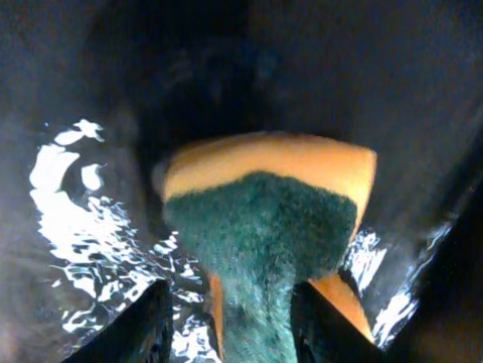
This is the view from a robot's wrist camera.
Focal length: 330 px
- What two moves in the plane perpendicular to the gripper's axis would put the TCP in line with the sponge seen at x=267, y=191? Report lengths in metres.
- right 0.011 m, up 0.030 m
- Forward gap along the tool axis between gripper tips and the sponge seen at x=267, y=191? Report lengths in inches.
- approximately 0.4 in
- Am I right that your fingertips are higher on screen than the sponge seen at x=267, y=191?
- no
